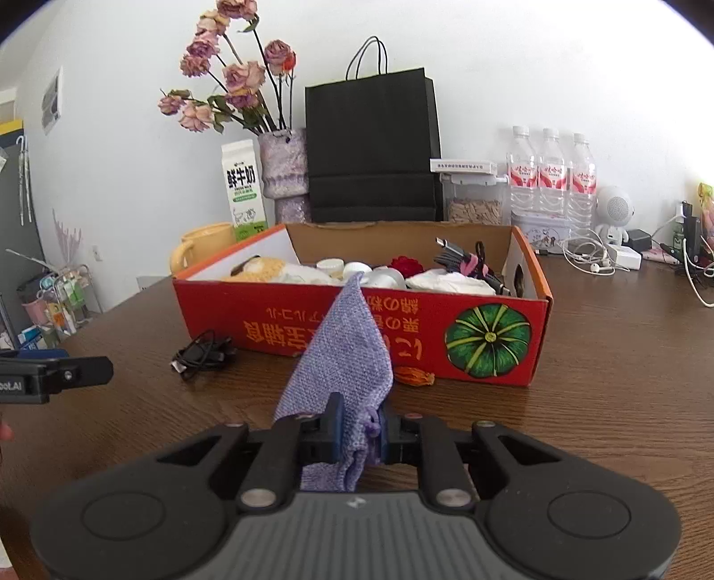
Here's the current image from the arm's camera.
Along the camera's viewing axis, the point at [158, 367] is 284 millimeters out.
Taking depth into account, the point at [158, 367] and the point at [90, 408] are 85 millimeters apart.
Of the two, the point at [90, 408] and the point at [377, 398], the farther is the point at [90, 408].
From the viewpoint of this photo, the point at [568, 450] is 163 millimeters away.
